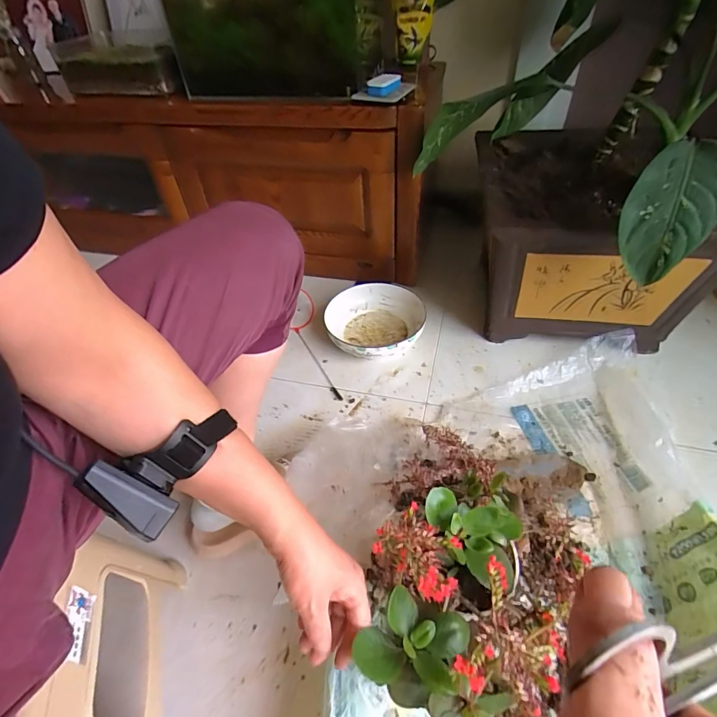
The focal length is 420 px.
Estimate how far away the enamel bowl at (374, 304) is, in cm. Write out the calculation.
Opposite edges: (323, 319), (426, 319)
Actual span ≈ 23.4 cm
Span in pixels = 426 - 323 = 103 px
Depth = focal length × actual span / span in pixels = 420 × 23.4 / 103 = 95.4 cm
